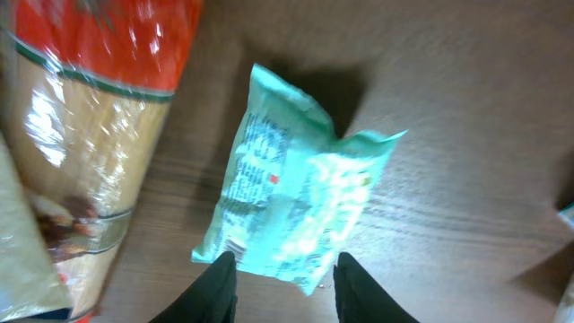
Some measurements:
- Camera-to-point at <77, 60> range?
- ~0.106 m.
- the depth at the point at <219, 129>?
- ~0.164 m.
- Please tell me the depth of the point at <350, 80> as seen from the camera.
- ~0.153 m.
